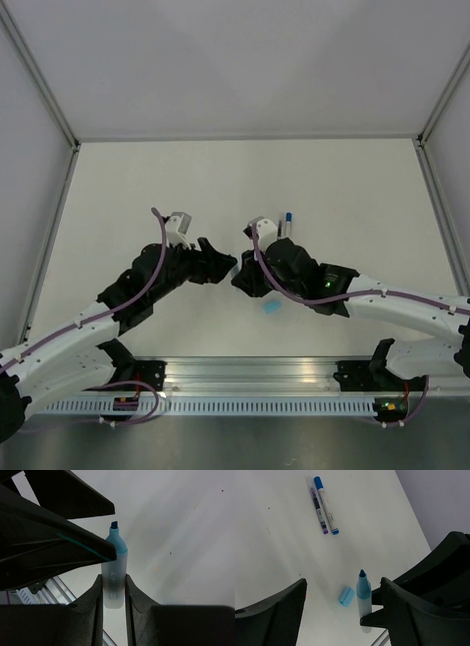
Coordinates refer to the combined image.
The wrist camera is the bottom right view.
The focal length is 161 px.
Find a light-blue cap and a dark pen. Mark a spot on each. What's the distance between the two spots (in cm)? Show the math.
Light-blue cap: at (346, 596), depth ≈ 33.1 cm
Dark pen: at (317, 509), depth ≈ 35.7 cm
Difference in the image plane ≈ 19.9 cm
Depth difference = 35.7 − 33.1 = 2.6 cm
Distance = √(difference in the image plane² + depth difference²) = √(19.9² + 2.6²) = 20.1 cm
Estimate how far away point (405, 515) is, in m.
0.60
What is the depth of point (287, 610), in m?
0.10
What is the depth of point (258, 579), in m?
0.26
